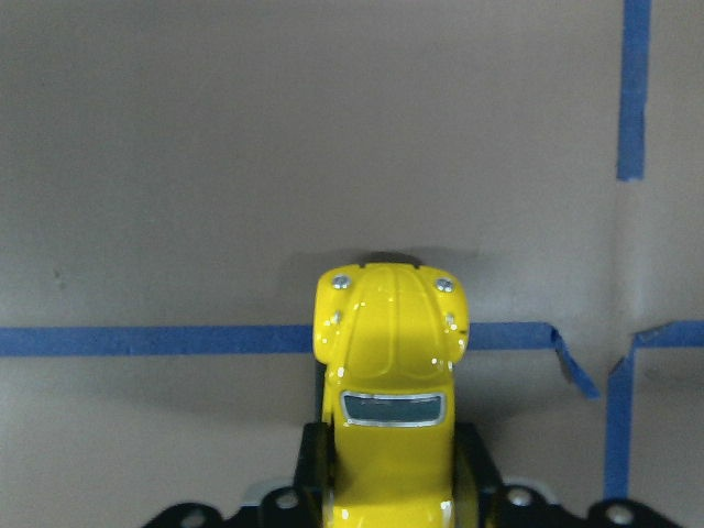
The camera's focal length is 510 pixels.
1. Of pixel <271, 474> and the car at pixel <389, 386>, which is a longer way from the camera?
It's pixel <271, 474>.
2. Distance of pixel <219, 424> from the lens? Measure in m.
0.183 m, roughly.
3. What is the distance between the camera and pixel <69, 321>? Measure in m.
Roughly 0.177 m.
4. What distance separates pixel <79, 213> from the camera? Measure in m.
That's 0.175 m.
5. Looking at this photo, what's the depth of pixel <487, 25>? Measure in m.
Its depth is about 0.179 m.
